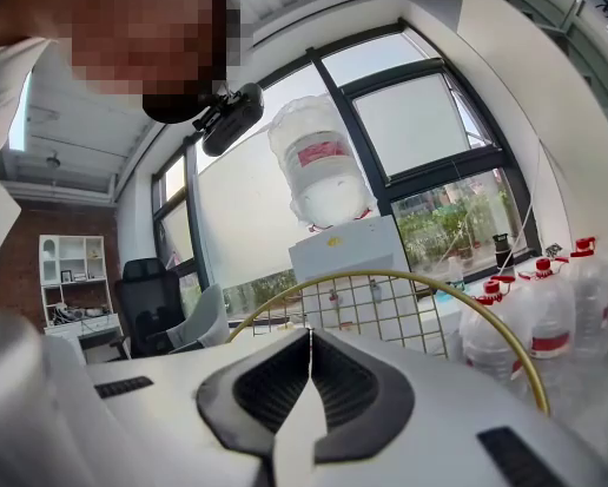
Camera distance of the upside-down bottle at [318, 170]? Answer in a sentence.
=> From the viewpoint of this photo, the upside-down bottle at [318, 170] is 0.50 m away.
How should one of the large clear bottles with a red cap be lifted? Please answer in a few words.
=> Upright, by its handle, with firm support
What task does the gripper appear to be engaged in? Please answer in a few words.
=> Handling a gold wire basket
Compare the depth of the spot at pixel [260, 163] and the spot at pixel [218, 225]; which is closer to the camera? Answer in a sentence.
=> Of the spot at pixel [260, 163] and the spot at pixel [218, 225], nearest the camera position is the spot at pixel [260, 163].
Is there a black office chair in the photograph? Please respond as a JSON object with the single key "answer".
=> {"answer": "yes"}
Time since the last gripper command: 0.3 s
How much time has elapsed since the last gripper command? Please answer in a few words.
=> 0.3 s
